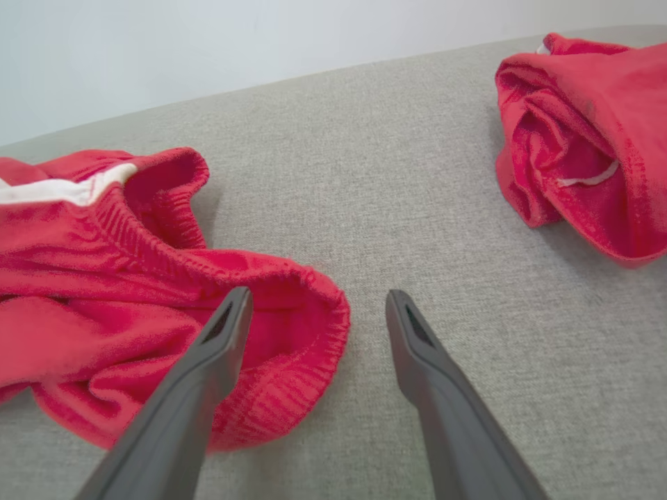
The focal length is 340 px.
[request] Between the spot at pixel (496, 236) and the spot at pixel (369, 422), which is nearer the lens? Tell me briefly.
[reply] Looks like the spot at pixel (369, 422).
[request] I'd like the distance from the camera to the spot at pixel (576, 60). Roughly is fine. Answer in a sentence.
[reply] The depth is 7 in.
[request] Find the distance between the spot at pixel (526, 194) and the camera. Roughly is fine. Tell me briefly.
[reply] Roughly 6 in from the viewpoint.
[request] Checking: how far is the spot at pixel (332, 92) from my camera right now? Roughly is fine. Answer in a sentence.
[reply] I'd estimate 11 in.
